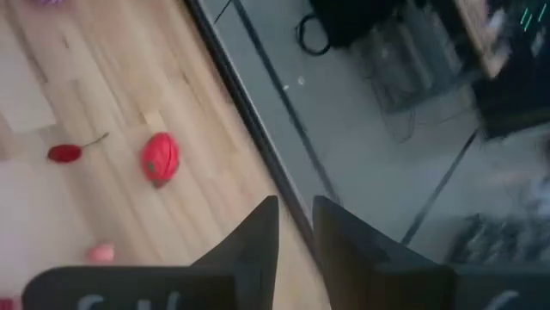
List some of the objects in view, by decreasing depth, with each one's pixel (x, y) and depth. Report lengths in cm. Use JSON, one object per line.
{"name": "black cable", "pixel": [386, 88], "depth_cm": 272.5}
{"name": "black cable", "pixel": [419, 218], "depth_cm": 249.3}
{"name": "black cable", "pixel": [300, 28], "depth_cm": 198.5}
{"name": "red strawberry toy", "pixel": [160, 155], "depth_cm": 35.4}
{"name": "pink round object", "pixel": [104, 252], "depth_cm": 31.2}

